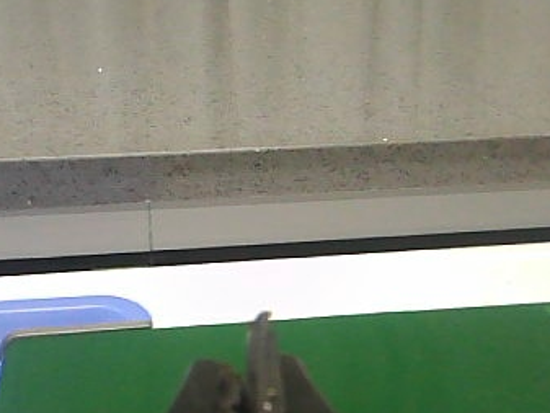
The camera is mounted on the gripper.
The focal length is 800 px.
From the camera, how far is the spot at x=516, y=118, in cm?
61.8 cm
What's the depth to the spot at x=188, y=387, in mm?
99 mm
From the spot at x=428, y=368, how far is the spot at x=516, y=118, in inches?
11.2 in
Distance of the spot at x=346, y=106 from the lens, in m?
0.627 m
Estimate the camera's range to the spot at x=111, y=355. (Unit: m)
0.401 m
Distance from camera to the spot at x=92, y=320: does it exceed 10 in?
Yes
